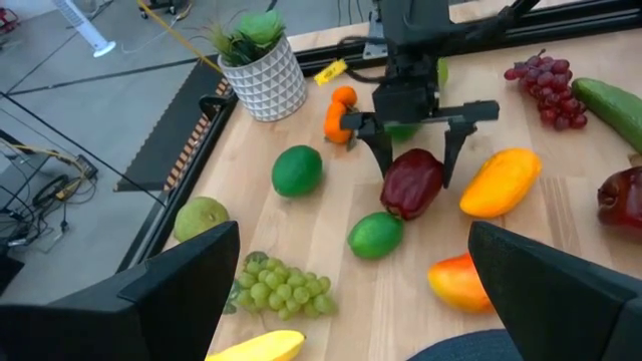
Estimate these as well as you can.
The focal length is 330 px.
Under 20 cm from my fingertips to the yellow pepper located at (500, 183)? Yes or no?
no

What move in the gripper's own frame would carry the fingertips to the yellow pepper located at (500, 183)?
right: 18.3 cm, down: 6.5 cm, forward: 23.8 cm

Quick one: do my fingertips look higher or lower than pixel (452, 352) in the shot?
higher

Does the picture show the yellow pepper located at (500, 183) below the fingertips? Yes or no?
no

